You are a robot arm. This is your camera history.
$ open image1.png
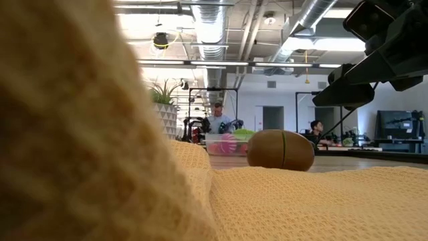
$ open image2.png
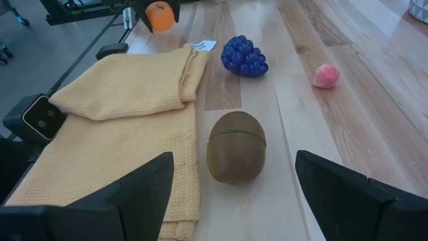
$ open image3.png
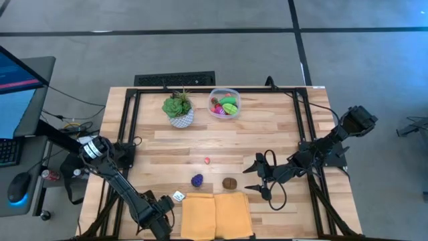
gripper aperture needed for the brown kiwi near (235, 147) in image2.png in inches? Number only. 1.9
